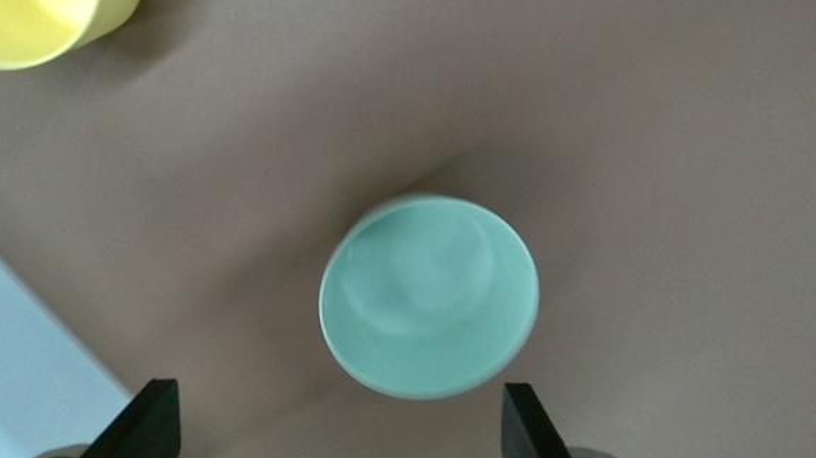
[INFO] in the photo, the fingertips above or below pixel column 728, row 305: below
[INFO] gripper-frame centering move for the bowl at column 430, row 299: right: 43 mm, down: 26 mm
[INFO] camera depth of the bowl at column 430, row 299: 346 mm
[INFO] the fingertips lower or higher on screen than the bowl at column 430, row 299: lower
